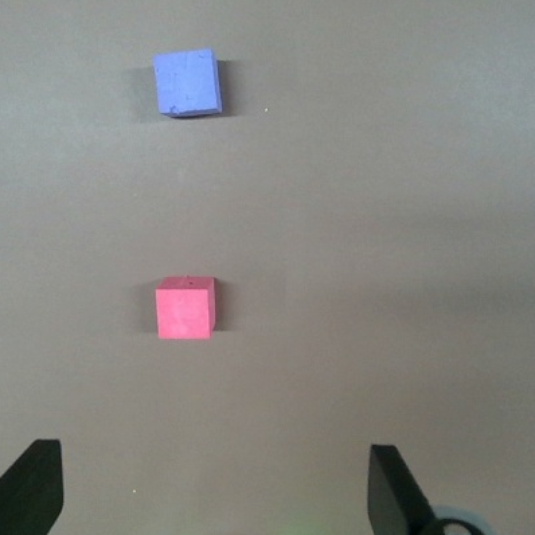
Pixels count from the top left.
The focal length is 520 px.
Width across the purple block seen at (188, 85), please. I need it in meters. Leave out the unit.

0.066

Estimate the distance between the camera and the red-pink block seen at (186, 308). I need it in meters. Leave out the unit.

0.592

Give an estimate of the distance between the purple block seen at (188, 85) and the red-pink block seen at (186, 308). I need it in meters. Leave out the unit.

0.240

